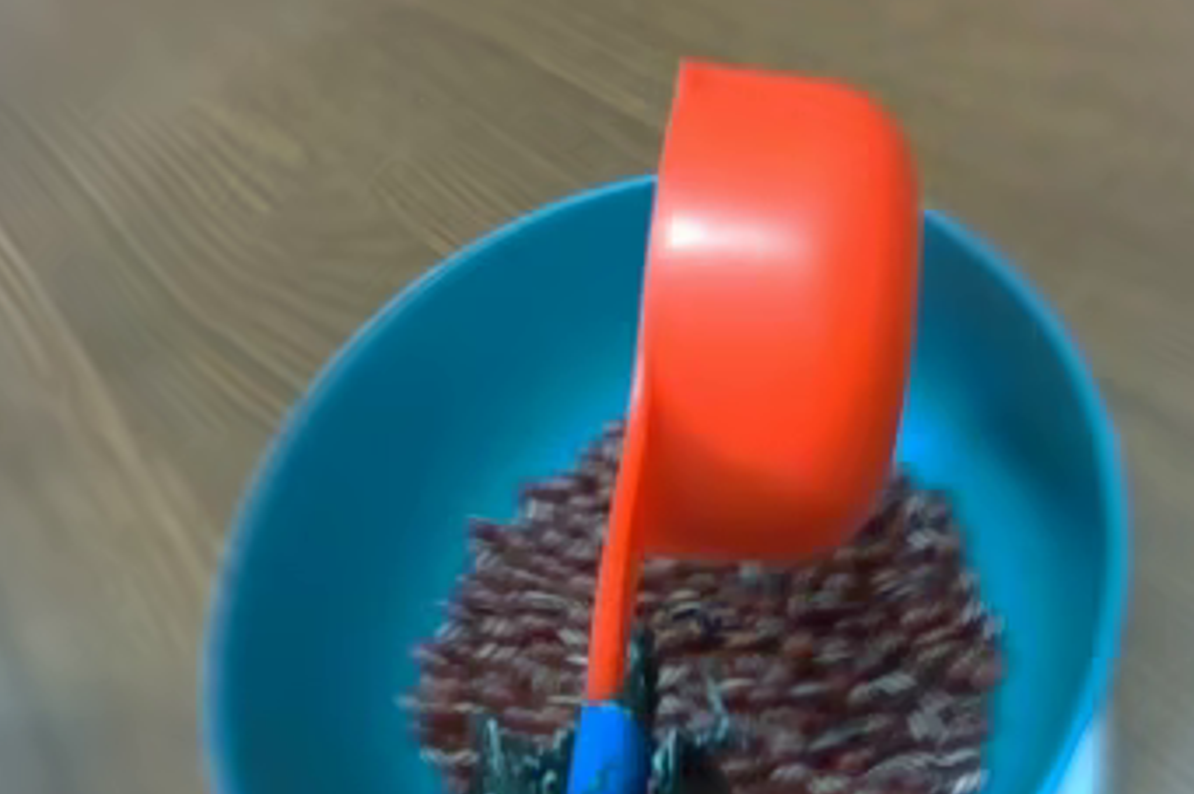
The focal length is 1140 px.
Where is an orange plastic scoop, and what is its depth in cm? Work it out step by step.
Location: (779, 264)
Edge pixels: (635, 379), (898, 419)
Apparent size = sqrt((898 - 635)**2 + (419 - 379)**2) = 266 px
Real size ~ 3.0 cm
Depth = focal length * real size / apparent size = 1140 * 3.0 / 266 = 12.9 cm
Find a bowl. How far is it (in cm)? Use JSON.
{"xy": [470, 390], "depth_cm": 26.8}
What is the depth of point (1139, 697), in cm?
25.3
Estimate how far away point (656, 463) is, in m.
0.124
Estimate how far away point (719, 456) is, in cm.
12.3
